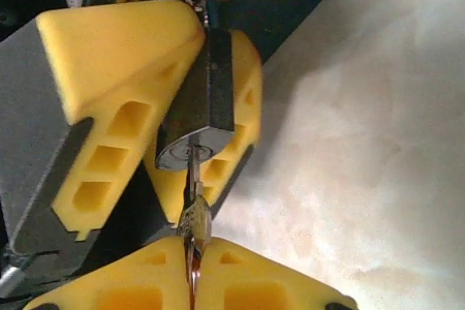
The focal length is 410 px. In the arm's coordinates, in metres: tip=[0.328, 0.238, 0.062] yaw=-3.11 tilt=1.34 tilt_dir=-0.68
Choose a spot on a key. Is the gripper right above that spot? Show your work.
Key: pixel (190, 218)
Going straight down, the gripper lands at: (372, 251)
Gap right in the picture ≈ 0.004 m
Gap up in the picture ≈ 0.009 m
Picture right, in the arm's axes = (cos(yaw), sin(yaw)) = (cos(-3.11), sin(-3.11)) = (-1.000, -0.032)
Picture up, in the arm's axes = (-sin(yaw), cos(yaw)) = (0.032, -1.000)
Move = gap right · picture right + gap up · picture up = 0.004 · (-1.000, -0.032) + 0.009 · (0.032, -1.000) = (-0.004, -0.009) m
New position = tip + move = (0.328, 0.238) + (-0.004, -0.009) = (0.324, 0.229) m
Length of the move = √((-0.004)² + (-0.009)²) = 0.010 m
Lined up (within 0.02 m)? 0.010 < 0.02, so yes
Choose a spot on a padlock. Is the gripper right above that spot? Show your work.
Padlock: pixel (203, 113)
Going straight down, the gripper lands at: (372, 251)
Gap right in the picture ≈ 0.005 m, after correcting for the viewing angle (in raw pixels, the point is left of the landing spot)
Gap up in the picture ≈ 0.034 m
Picture right, in the arm's axes = (cos(yaw), sin(yaw)) = (cos(-3.11), sin(-3.11)) = (-1.000, -0.032)
Picture up, in the arm's axes = (-sin(yaw), cos(yaw)) = (0.032, -1.000)
Move = gap right · picture right + gap up · picture up = 0.005 · (-1.000, -0.032) + 0.034 · (0.032, -1.000) = (-0.004, -0.034) m
New position = tip + move = (0.328, 0.238) + (-0.004, -0.034) = (0.324, 0.204) m
Length of the move = √((-0.004)² + (-0.034)²) = 0.034 m
Lined up (within 0.02 m)? 0.034 ≥ 0.02, so no
